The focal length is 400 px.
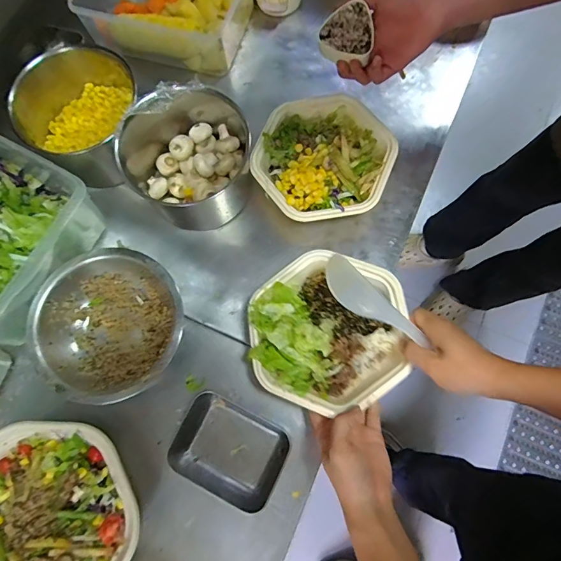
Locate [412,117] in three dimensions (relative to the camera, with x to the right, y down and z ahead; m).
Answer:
(0.208, -0.257, 0.636)

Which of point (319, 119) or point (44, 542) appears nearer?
point (44, 542)

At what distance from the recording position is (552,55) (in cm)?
169.7

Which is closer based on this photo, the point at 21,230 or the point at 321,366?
the point at 321,366

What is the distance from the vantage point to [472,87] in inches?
67.08

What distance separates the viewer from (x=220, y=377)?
0.557 m

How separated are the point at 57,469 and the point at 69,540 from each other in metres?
0.078

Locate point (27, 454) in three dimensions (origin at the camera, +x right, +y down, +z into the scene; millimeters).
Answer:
(-311, 213, 493)

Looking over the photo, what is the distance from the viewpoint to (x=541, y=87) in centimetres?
175.7

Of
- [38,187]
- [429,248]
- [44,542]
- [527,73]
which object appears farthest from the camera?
[527,73]

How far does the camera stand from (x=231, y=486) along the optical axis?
501mm

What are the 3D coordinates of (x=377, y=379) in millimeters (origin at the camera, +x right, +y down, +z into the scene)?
(121, 125, 506)

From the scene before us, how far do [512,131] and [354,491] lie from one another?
1.883 metres

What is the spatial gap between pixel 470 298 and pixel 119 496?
1.030m

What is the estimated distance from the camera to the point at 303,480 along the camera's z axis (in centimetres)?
52.2

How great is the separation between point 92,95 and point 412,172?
51.8 centimetres

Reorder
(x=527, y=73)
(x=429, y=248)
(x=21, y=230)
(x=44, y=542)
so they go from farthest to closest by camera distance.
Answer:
(x=527, y=73) > (x=429, y=248) > (x=21, y=230) > (x=44, y=542)

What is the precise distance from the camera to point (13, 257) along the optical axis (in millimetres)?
548

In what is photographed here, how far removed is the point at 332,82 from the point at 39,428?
2.128ft

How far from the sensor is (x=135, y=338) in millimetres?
567

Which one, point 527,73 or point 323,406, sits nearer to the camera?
point 323,406

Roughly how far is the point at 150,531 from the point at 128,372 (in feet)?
0.654

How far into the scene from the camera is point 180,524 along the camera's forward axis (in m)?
0.502
